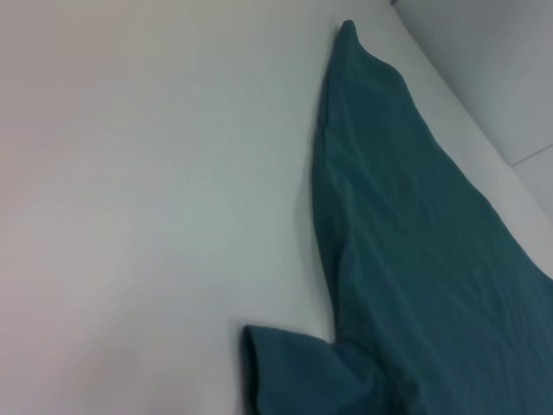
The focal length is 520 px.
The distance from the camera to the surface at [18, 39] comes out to 9 inches.
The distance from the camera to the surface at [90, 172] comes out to 8 inches.
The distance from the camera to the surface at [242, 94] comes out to 13 inches.
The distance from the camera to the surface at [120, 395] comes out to 7 inches.
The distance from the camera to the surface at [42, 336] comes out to 7 inches.
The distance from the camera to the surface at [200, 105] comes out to 12 inches.
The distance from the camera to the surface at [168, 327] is 8 inches.
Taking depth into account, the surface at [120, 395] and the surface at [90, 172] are 3 inches apart.
